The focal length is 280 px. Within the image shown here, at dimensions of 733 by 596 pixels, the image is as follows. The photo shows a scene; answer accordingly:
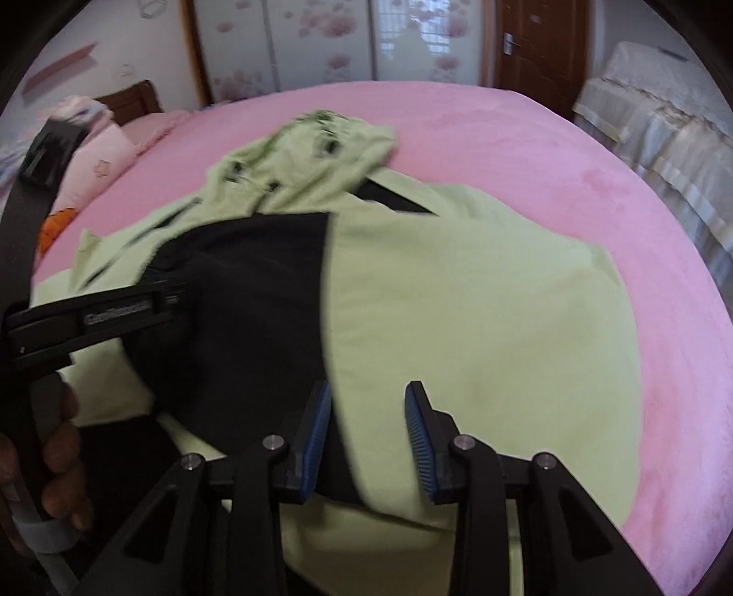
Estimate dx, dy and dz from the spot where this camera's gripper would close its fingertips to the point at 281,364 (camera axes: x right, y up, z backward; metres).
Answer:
(-0.049, 0.009, -0.018)

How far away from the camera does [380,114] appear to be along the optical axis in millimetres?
497

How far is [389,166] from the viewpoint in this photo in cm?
28.6

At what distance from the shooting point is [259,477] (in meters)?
0.06

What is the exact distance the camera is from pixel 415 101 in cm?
59.6

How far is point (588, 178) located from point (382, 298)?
395 mm

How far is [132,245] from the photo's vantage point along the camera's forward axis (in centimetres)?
24.4

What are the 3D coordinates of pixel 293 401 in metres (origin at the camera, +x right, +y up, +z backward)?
(-0.037, -0.044, -0.133)

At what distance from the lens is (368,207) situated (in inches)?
8.96

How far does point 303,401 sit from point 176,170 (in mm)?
601

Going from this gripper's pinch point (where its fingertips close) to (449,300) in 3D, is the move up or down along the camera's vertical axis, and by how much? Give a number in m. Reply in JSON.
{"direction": "up", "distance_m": 0.045}

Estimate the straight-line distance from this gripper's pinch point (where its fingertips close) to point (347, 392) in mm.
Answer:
14

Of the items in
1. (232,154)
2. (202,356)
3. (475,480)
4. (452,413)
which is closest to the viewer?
(475,480)

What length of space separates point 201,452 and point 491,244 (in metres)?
0.23

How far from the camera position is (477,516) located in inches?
1.91

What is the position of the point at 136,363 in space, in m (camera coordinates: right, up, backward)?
(-0.166, -0.036, -0.149)

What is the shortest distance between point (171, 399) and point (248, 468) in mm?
110

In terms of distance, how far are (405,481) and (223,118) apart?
1197 millimetres

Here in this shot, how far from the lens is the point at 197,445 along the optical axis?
0.12 m

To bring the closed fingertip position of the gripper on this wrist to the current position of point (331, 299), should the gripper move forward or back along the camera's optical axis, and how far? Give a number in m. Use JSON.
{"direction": "forward", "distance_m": 0.048}

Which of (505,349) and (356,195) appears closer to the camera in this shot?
(505,349)

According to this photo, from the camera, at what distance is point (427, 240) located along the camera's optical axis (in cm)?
20.0

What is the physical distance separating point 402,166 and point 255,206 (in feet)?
0.55

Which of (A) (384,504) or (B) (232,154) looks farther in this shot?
(B) (232,154)

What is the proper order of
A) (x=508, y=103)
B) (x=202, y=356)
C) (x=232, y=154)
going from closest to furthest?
(x=202, y=356) → (x=232, y=154) → (x=508, y=103)

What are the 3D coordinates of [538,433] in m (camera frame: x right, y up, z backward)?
(0.083, -0.058, -0.109)
